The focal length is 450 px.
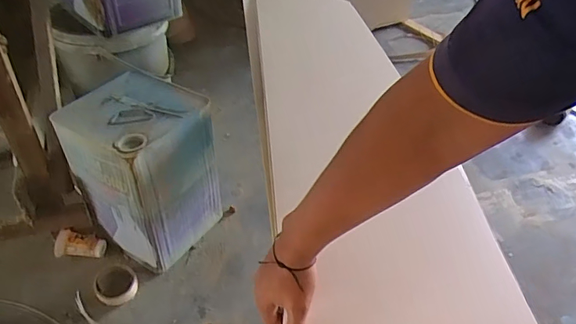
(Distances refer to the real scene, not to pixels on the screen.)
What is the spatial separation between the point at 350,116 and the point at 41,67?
892 millimetres

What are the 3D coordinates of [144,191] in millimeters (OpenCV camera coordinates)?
(-275, 56, 869)

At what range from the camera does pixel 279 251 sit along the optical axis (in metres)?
0.51

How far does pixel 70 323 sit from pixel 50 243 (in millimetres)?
213

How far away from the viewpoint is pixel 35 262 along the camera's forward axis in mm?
1012

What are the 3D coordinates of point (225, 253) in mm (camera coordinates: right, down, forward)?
(-144, 212, 1051)

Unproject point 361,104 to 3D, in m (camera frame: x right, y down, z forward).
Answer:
(0.237, -0.184, 1.453)

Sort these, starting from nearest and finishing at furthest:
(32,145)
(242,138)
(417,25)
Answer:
(32,145) → (242,138) → (417,25)

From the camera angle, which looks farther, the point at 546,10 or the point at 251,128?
the point at 251,128

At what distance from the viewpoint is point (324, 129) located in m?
1.48

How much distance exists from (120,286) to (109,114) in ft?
1.22

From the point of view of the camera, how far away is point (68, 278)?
98.7 cm

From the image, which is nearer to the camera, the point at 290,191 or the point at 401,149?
the point at 401,149

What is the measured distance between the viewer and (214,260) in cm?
103.7

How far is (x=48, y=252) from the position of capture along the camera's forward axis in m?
1.03

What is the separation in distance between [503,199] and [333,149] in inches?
21.91

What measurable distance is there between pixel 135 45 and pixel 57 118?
372 millimetres

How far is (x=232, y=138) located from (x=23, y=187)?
633 mm

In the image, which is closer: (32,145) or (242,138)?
(32,145)

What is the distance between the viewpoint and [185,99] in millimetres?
944

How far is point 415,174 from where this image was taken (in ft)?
1.25

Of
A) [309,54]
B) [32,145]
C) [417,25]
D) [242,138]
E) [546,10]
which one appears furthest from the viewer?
[417,25]

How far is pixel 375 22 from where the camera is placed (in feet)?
7.48
